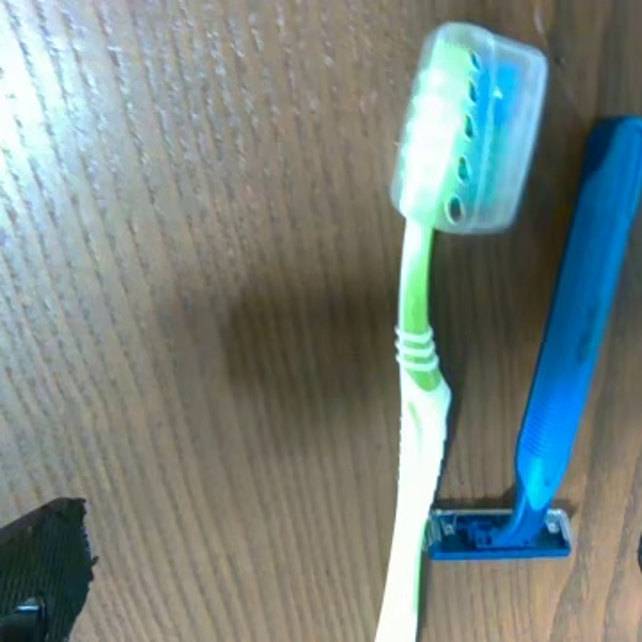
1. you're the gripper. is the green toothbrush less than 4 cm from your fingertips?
No
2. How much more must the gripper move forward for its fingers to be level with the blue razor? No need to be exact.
Around 4 cm to go.
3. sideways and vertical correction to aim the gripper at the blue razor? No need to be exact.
Just 4 cm right and 4 cm down.
